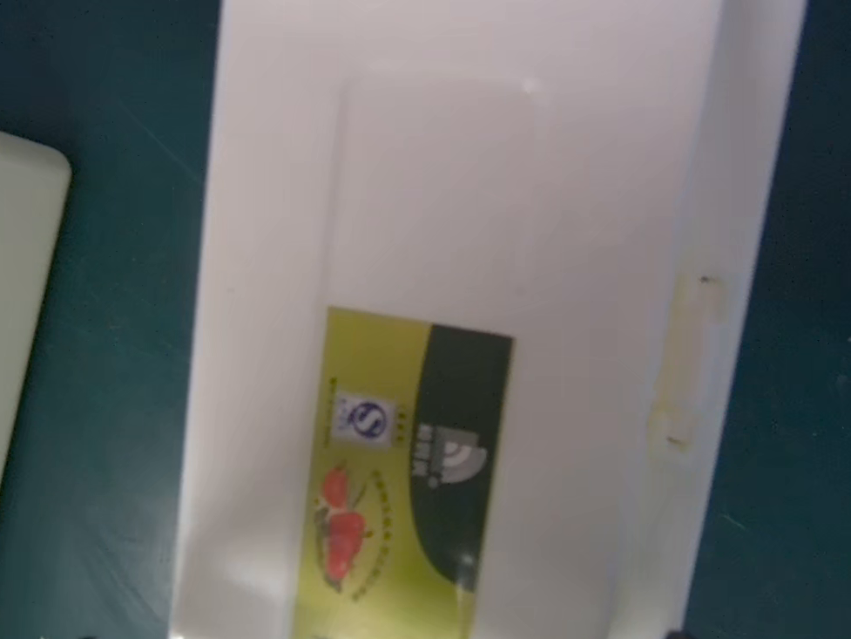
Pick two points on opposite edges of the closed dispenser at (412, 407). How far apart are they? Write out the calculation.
True span ≈ 8.9 cm
Edge pixels: (190, 388), (719, 434)
Span in the image = √((719 − 190)² + (434 − 388)²) = 531 px
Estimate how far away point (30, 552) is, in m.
0.224
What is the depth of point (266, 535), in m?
0.096
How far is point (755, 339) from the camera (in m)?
0.160
